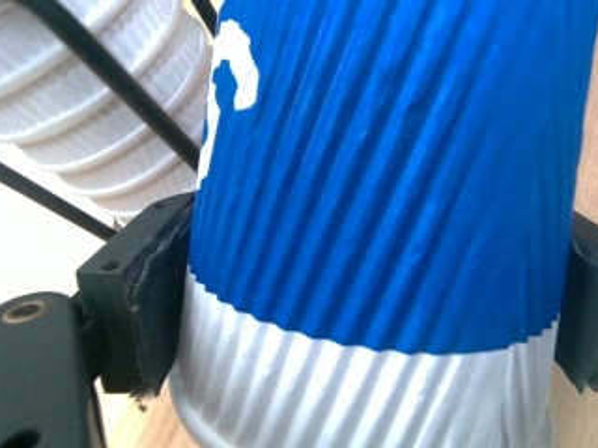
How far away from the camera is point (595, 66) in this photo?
159 mm

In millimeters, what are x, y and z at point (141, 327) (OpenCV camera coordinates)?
(-24, 16, 64)

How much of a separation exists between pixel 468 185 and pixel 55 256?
0.247 meters

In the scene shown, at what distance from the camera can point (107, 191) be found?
0.144 m

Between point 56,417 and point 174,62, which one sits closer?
point 56,417

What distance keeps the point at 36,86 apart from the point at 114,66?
23 millimetres

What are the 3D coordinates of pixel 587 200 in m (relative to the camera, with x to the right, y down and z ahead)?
(0.100, -0.008, 0.133)

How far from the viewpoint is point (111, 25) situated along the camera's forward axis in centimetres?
11.1

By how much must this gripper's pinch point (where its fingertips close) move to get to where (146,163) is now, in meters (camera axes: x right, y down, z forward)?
(-0.068, -0.022, 0.027)

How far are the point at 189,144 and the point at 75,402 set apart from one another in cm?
9.5

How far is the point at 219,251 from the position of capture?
0.061 m

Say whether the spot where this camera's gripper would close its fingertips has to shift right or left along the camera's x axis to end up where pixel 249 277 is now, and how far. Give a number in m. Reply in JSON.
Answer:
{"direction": "left", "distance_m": 0.025}

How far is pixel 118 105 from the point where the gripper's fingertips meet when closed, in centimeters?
8.0

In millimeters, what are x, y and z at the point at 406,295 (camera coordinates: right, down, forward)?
(14, 9, 50)

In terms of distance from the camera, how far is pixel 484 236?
50 mm

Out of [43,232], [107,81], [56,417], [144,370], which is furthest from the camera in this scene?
[43,232]

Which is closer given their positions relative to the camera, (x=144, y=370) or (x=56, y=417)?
(x=56, y=417)

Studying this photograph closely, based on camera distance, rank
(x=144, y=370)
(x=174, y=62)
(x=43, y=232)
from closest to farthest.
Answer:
(x=144, y=370) < (x=174, y=62) < (x=43, y=232)

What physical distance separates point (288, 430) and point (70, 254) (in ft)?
0.710

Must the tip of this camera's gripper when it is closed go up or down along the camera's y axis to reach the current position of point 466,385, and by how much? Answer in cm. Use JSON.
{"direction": "down", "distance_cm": 1.9}

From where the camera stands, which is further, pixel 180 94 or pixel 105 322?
pixel 180 94

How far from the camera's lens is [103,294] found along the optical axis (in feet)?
0.206

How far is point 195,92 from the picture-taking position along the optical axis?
137 mm

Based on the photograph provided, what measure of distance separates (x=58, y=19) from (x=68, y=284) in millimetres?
161

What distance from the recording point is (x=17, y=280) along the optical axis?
238 mm

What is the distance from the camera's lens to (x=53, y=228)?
25.1 centimetres

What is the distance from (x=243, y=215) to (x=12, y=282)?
0.789ft
